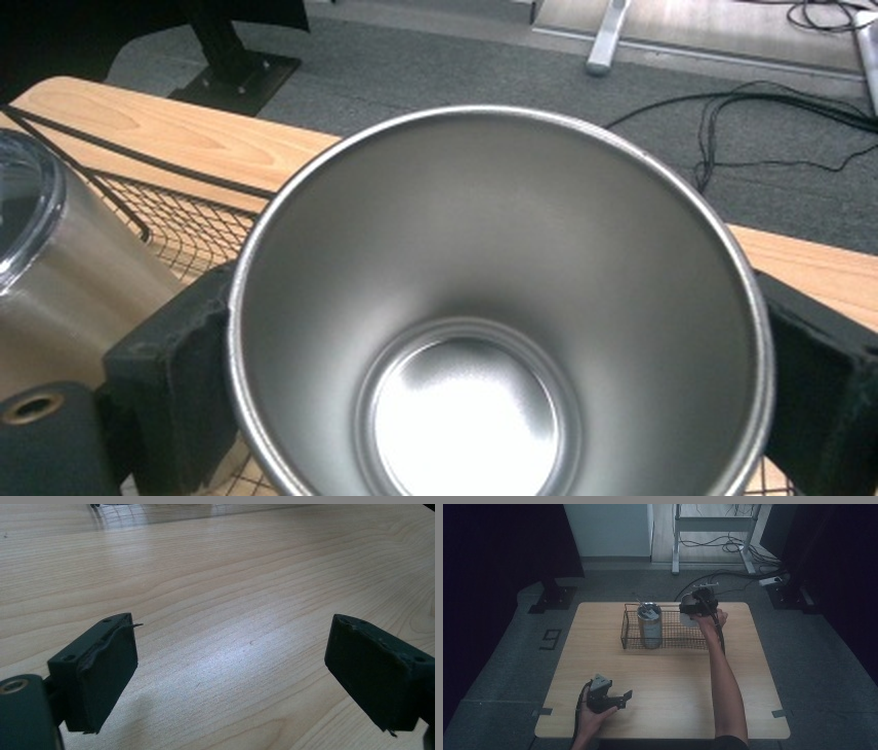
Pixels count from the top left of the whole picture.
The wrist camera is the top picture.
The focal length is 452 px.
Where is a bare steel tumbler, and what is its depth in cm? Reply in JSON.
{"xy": [498, 311], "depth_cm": 11.0}
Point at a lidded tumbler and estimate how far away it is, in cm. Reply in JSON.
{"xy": [49, 269], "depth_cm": 11.9}
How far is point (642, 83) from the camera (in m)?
1.363
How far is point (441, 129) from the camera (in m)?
0.085
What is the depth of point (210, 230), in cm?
31.9
